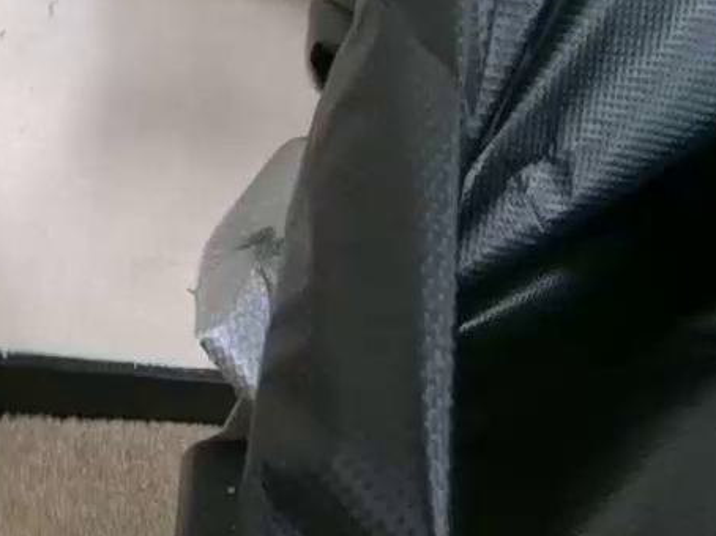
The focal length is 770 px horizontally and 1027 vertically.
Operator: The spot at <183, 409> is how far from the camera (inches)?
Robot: 27.4
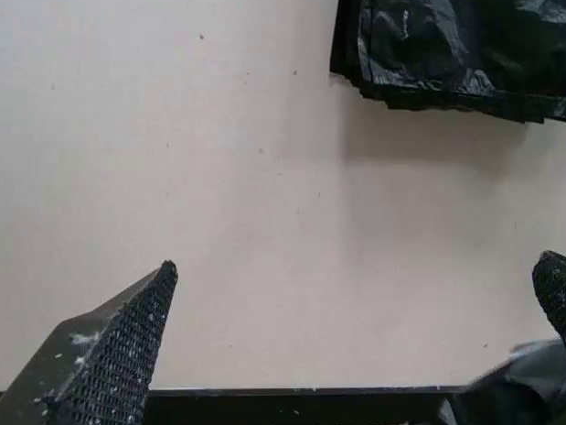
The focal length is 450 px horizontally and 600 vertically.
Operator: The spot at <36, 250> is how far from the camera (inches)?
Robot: 22.6
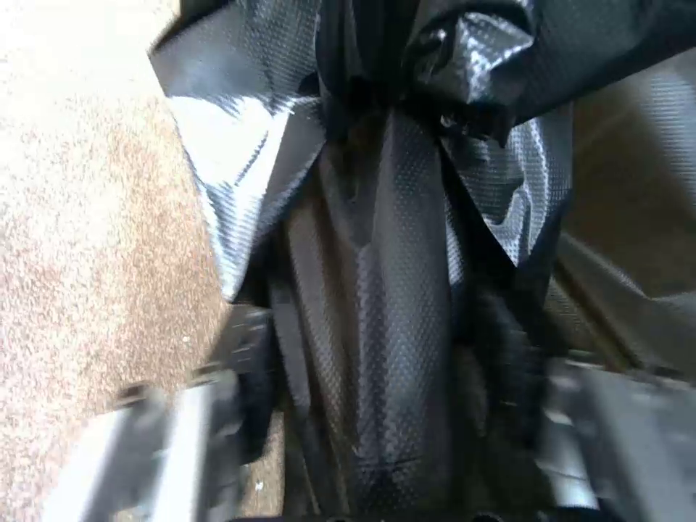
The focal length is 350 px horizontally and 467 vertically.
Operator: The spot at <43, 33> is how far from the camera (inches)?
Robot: 13.1
